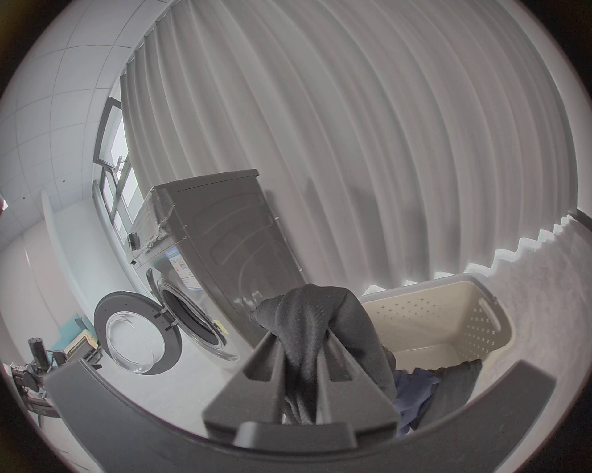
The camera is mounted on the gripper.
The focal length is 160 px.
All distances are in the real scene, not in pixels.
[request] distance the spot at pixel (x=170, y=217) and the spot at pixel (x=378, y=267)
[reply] 0.888 meters.
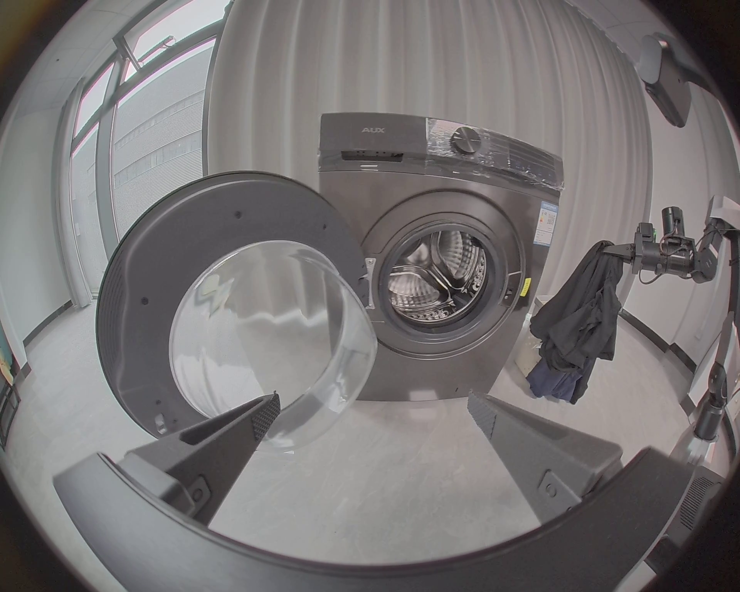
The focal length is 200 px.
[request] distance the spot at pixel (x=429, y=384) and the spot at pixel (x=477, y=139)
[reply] 0.688 meters.
